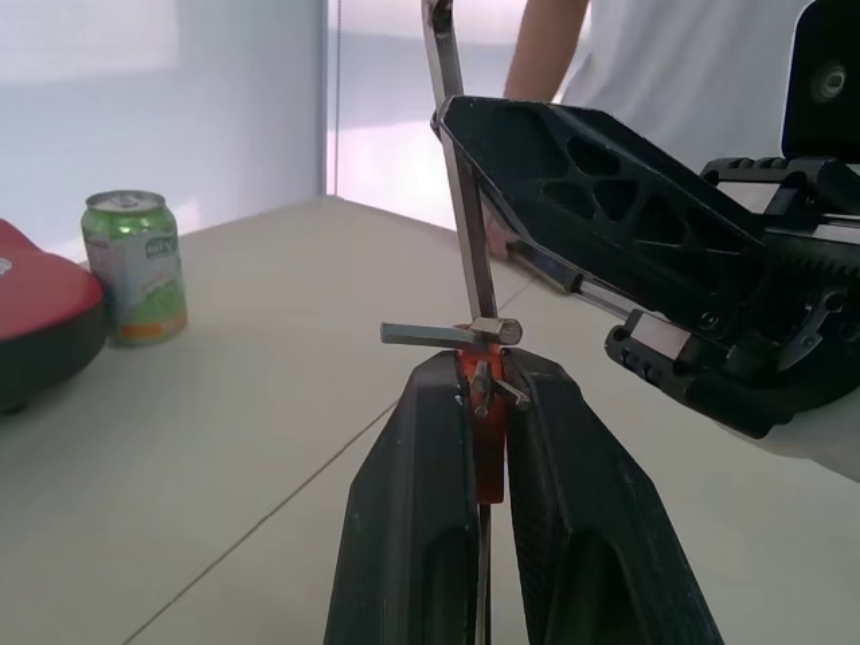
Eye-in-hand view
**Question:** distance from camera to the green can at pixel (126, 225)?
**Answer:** Approximately 39.7 cm

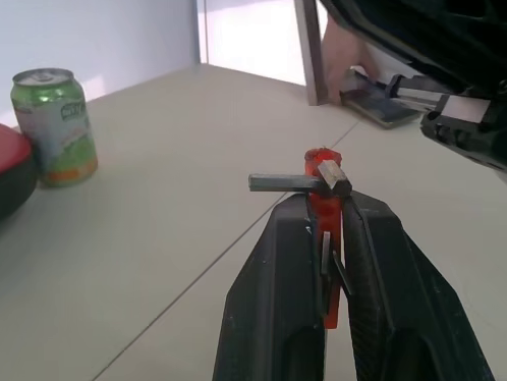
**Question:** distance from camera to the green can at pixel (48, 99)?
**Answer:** Approximately 39.4 cm

